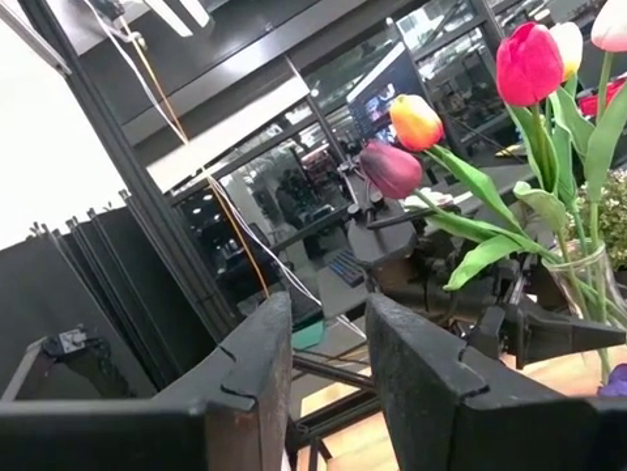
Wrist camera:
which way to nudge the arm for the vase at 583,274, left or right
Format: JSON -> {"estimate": "right"}
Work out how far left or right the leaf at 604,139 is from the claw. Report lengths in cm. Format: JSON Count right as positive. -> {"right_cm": 21.7}
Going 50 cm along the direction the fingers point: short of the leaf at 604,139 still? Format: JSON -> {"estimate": false}
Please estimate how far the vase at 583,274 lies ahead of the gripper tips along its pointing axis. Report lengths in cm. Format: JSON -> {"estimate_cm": 20.6}
